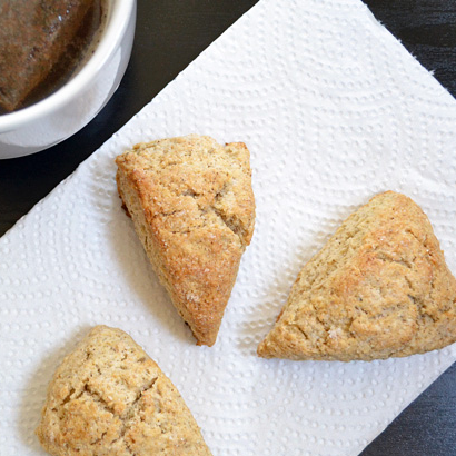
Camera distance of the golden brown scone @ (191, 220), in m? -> 0.363 m
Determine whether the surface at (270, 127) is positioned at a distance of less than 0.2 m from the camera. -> no
